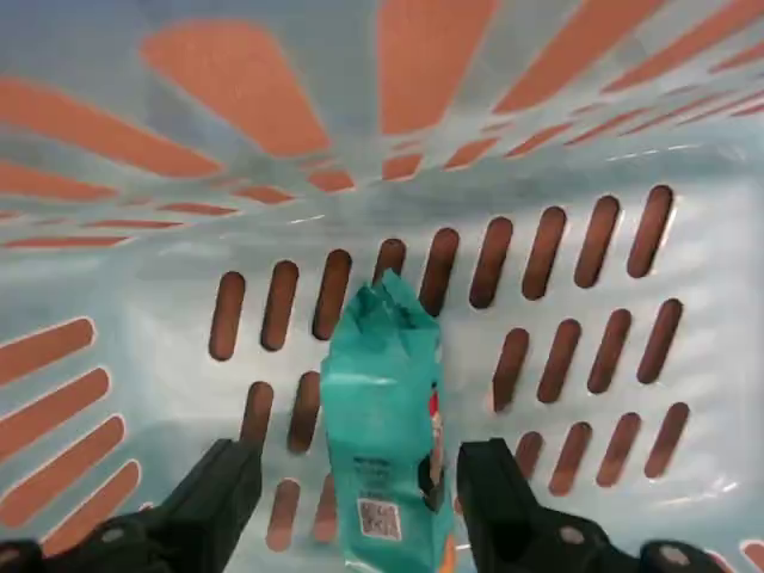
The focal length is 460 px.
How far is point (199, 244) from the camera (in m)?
0.174
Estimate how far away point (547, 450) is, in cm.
20.9
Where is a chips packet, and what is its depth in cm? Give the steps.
Position in the image: (384, 441)
Opposite edges: (325, 427), (439, 418)
Size in pixels = sqrt((439 - 325)^2 + (427 - 418)^2) = 114 px
Physical size: about 4.0 cm
Distance from the camera = focal length * physical size / size in pixels = 460 * 4.0 / 114 = 16.1 cm
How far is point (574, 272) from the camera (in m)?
0.185
